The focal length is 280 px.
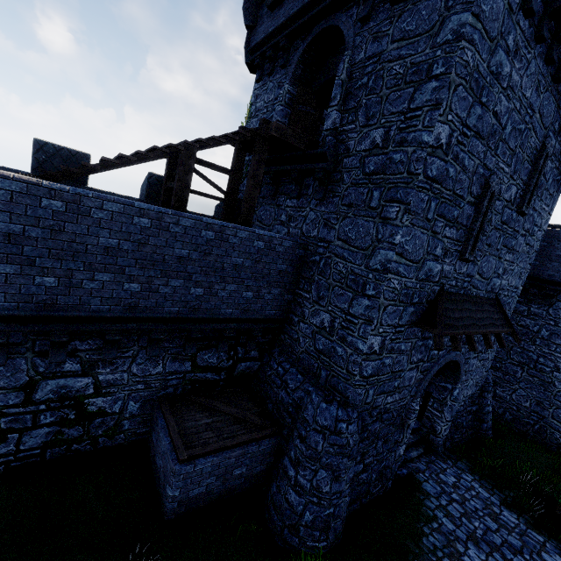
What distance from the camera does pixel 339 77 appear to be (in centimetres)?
809

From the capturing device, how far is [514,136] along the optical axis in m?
7.85

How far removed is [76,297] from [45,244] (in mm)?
1193

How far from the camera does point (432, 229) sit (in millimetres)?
6883

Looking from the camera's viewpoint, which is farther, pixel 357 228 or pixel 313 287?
pixel 313 287

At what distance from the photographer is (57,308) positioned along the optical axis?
18.8 ft

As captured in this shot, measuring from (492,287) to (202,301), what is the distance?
1007 cm

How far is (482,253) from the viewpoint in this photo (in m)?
8.85

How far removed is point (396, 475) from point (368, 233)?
8298mm

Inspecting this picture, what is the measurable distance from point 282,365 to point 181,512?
432cm

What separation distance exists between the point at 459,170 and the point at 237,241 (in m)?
5.77

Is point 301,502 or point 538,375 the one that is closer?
point 301,502

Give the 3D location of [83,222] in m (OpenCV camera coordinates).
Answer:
(-3.91, -1.16, 5.57)

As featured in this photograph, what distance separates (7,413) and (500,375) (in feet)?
69.2

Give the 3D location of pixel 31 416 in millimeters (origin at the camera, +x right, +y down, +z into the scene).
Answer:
(-5727, 3142, 6465)

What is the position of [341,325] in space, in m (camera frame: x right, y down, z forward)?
(1.62, 1.20, 7.46)

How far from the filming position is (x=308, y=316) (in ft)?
28.0

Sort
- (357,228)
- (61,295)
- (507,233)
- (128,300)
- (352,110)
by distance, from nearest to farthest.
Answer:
1. (61,295)
2. (128,300)
3. (357,228)
4. (352,110)
5. (507,233)

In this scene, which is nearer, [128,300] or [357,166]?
[128,300]

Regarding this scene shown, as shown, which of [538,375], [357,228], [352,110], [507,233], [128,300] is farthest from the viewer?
[538,375]

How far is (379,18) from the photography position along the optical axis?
7367mm

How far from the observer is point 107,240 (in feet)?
19.3

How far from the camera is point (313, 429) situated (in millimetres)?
6922
